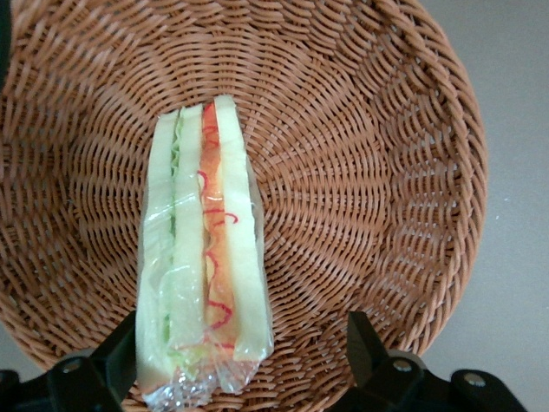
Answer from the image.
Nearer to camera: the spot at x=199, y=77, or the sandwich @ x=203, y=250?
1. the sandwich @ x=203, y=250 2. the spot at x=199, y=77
1.
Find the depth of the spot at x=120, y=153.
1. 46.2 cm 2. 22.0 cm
2.
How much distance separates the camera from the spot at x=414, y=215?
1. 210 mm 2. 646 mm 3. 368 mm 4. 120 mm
1.
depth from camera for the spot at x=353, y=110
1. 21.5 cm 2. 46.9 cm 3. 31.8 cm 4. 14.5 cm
1.
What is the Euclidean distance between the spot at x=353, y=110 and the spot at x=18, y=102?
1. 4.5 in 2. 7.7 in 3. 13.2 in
2.
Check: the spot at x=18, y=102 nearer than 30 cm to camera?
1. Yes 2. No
1.
